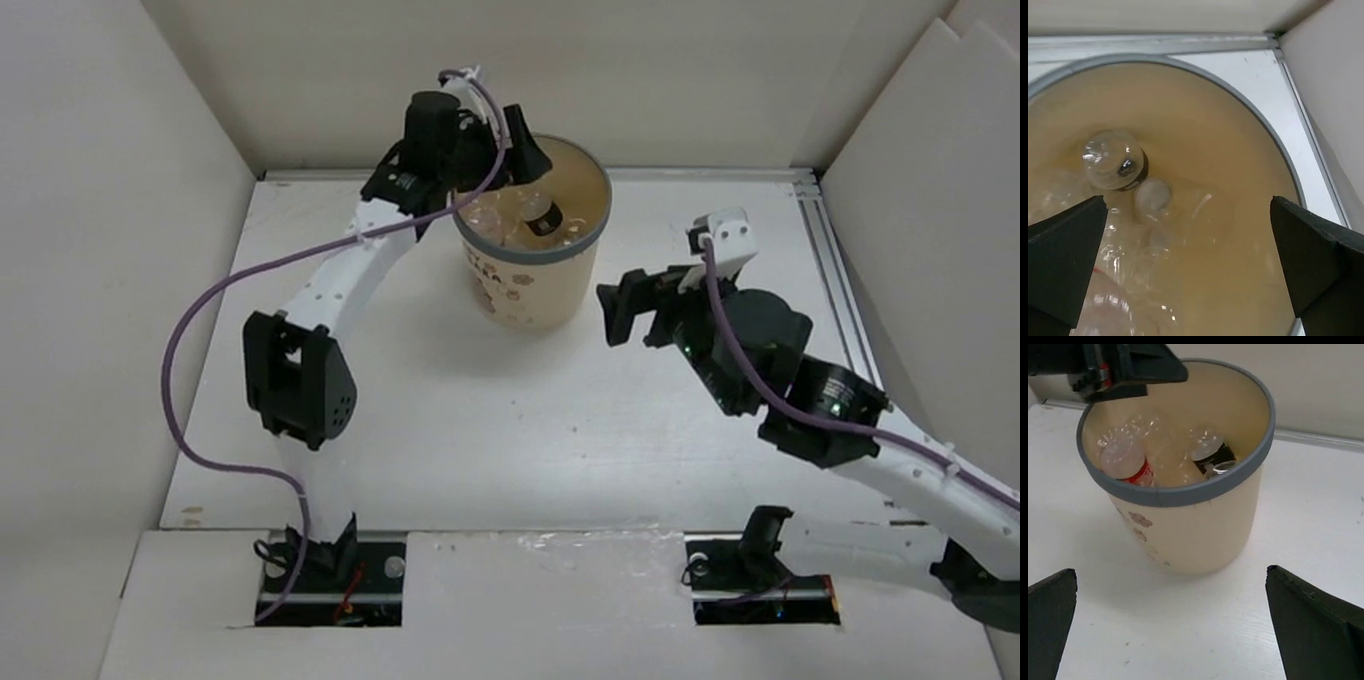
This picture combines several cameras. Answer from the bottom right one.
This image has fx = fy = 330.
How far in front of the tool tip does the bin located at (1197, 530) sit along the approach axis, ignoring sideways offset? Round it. 18 cm.
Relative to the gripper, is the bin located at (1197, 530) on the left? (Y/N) N.
